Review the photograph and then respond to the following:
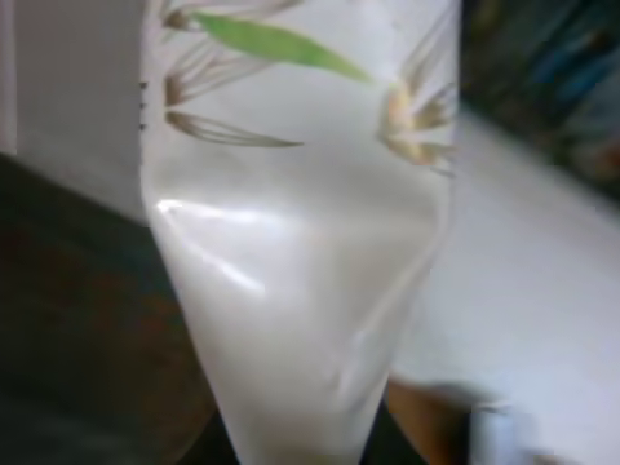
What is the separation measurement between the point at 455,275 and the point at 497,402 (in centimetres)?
27.2

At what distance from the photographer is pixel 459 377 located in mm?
679

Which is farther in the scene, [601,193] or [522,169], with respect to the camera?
[601,193]

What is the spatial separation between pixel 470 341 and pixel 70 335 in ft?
1.751

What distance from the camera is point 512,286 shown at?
0.552 m

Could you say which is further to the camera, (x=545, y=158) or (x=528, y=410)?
(x=528, y=410)

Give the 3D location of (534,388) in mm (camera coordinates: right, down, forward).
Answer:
(356, 247, 661)

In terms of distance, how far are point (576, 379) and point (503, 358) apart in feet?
0.387

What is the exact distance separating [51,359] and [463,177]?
0.485 m

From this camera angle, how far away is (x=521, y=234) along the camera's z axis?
0.503 metres

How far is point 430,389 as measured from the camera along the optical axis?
703mm

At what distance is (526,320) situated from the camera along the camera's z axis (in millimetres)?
582

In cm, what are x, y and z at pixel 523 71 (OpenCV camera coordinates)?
(23.6, -17.8, 46.1)

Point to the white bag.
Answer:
(295, 258)

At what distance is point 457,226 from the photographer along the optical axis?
0.513 meters

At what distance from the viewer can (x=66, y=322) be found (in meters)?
0.465

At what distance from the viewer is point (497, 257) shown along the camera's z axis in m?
0.528

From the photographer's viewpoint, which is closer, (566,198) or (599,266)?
(566,198)
